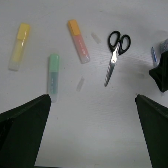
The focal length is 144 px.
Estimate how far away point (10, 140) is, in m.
0.083
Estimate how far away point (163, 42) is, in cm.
41.2
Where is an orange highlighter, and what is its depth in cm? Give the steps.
Location: (78, 41)
Opposite edges: (70, 20), (86, 62)
Apparent span = √((86 - 70)² + (62 - 20)²) = 45 px
Actual span ≈ 11.8 cm
Depth = focal length × actual span / apparent span = 144 × 11.8 / 45 = 37.8 cm
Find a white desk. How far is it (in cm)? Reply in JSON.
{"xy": [97, 135], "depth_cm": 37.1}
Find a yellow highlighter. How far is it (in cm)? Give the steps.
Location: (19, 46)
Opposite edges: (12, 70), (26, 23)
Apparent span = √((26 - 12)² + (70 - 23)²) = 49 px
Actual span ≈ 12.0 cm
Depth = focal length × actual span / apparent span = 144 × 12.0 / 49 = 35.3 cm
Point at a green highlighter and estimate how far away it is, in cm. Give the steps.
Location: (53, 78)
Opposite edges: (51, 102), (54, 53)
Apparent span = √((54 - 51)² + (102 - 53)²) = 49 px
Actual span ≈ 11.9 cm
Depth = focal length × actual span / apparent span = 144 × 11.9 / 49 = 35.0 cm
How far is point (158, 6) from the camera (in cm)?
44.1
